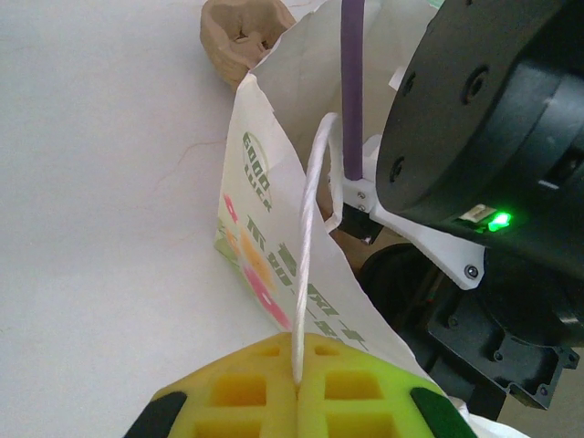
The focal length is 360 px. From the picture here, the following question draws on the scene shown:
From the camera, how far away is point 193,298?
14.06 inches

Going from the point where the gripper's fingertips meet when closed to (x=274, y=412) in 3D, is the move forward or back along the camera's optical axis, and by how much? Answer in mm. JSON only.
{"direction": "back", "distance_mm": 35}

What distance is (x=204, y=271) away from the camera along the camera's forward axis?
0.369 m

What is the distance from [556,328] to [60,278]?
375mm

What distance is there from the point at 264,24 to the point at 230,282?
1.029ft

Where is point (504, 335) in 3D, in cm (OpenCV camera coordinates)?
(9.4, 5.2, 15.8)

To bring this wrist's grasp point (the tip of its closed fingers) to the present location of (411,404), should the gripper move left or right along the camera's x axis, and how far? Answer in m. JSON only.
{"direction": "right", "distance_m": 0.018}

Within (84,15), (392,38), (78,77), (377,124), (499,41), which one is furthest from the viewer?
(84,15)

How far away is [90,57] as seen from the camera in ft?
1.395

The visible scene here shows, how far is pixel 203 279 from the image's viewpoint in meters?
0.366

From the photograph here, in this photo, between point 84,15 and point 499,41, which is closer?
point 499,41

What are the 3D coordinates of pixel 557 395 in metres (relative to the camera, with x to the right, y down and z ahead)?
(0.308, 0.206, 0.414)

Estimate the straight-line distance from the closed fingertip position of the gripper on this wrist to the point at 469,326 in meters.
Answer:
0.100

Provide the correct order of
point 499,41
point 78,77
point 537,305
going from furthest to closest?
point 78,77 > point 537,305 > point 499,41

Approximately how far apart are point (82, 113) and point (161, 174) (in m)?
0.114

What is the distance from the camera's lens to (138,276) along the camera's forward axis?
0.352 m

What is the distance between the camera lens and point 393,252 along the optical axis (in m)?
0.271

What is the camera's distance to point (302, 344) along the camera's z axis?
0.252 ft

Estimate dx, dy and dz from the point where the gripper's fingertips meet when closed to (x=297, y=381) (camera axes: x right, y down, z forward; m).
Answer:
(-0.001, -0.004, -0.027)

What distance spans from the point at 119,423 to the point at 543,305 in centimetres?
33.1

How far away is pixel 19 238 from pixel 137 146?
14.5 centimetres

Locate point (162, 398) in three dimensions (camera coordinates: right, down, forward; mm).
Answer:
(-23, 31, 62)

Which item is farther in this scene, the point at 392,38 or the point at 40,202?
the point at 40,202

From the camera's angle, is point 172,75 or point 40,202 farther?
point 172,75

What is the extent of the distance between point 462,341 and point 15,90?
1.581 ft

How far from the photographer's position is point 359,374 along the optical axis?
0.071m

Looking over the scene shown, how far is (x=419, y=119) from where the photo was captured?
0.304ft
